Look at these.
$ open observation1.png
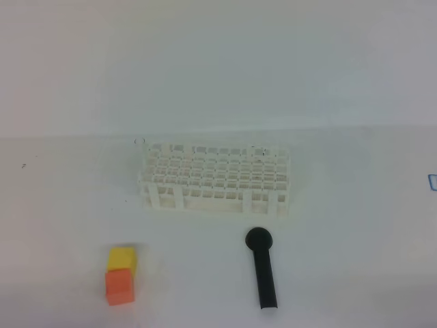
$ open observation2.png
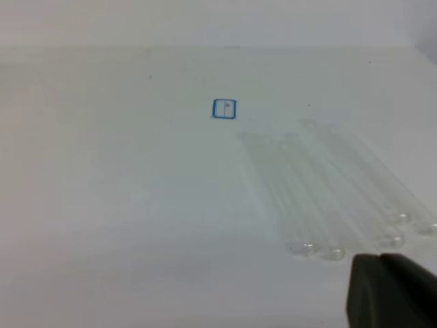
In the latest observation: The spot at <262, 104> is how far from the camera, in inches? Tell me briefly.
14.6 inches.
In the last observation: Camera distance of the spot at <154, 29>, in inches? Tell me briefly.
Close to 18.4 inches.
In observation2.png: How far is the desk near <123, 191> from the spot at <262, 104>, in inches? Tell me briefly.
~6.2 inches
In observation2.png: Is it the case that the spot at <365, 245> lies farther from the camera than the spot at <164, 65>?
No.
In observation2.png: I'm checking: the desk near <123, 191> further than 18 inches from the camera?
No.
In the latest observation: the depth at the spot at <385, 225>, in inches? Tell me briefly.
The depth is 10.0 inches.
